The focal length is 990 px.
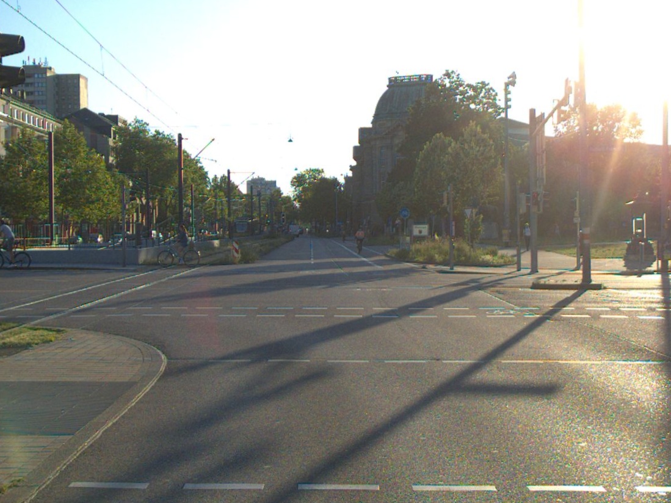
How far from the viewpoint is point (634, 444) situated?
718 centimetres

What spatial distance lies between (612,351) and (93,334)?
294 inches

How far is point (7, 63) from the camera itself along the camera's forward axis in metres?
8.90

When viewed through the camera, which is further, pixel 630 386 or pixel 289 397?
pixel 630 386

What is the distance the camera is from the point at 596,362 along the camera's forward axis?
11.8 m

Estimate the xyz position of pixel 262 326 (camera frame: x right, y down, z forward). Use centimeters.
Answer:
(-119, 117, 1624)

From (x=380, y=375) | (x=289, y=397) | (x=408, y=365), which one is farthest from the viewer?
(x=408, y=365)

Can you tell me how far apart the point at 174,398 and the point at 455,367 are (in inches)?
140

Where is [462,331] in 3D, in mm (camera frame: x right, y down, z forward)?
(1967, 1186, 15288)

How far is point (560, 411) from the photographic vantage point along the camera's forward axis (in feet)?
27.9

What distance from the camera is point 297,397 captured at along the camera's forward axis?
9.29 meters

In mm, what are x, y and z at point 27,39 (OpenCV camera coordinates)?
(-2752, -1800, 8795)

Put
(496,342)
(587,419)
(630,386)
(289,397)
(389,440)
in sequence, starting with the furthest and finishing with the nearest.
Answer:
(496,342) > (630,386) > (289,397) > (587,419) > (389,440)

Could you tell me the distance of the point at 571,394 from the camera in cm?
939

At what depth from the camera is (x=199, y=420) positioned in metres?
8.09

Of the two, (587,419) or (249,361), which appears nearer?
(587,419)

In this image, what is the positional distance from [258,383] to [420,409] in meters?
2.09

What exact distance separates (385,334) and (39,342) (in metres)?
4.98

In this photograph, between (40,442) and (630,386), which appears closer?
(40,442)

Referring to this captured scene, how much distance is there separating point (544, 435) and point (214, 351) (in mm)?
5975

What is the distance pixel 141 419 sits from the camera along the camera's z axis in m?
8.14

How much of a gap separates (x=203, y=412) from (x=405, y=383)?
2.53 metres

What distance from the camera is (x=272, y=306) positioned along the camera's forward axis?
20.2 metres
